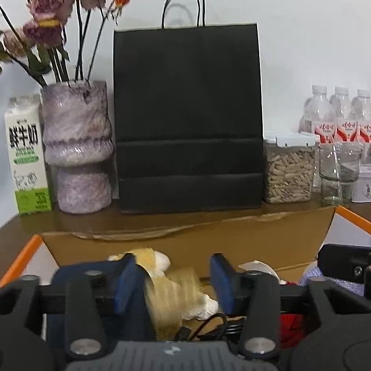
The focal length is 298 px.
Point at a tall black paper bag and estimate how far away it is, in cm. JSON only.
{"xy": [187, 115], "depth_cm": 49.1}
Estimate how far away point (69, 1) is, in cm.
37.1
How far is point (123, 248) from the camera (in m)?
0.287
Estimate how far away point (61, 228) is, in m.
0.476
